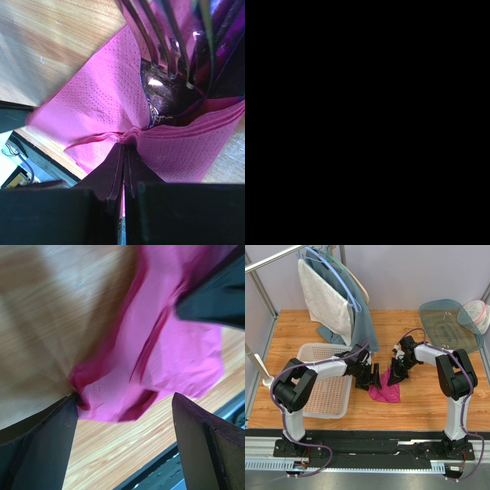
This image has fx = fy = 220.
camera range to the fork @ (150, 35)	75 millimeters
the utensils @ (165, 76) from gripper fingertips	76 millimeters
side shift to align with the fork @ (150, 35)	9 millimeters to the right
